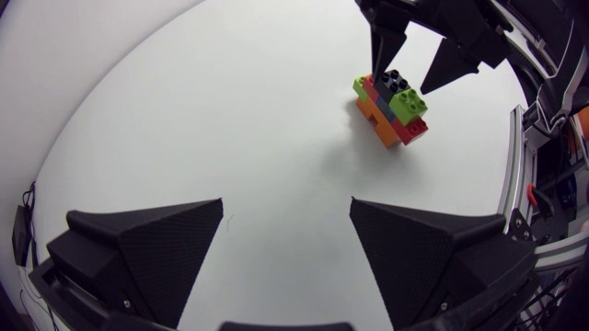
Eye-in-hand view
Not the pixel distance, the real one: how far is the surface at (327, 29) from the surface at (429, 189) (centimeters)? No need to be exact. 34 cm.
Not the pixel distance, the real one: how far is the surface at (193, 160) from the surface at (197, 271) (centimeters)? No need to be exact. 21 cm.
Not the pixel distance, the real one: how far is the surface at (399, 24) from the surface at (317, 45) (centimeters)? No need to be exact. 24 cm.
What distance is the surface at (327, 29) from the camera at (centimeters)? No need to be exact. 37 cm.
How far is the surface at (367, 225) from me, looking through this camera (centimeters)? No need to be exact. 9 cm.
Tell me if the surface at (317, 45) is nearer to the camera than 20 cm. No.
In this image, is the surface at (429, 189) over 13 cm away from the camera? Yes.
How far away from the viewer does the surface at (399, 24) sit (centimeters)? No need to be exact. 13 cm.
